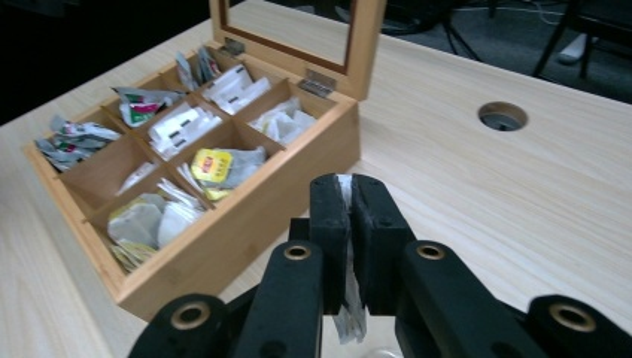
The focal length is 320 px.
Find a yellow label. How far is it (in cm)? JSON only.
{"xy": [212, 161], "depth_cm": 27.2}
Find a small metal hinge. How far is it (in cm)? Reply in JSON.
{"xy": [319, 85], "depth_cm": 30.2}
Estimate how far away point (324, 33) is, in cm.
31.1
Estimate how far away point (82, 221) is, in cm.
23.3
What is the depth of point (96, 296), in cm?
27.8
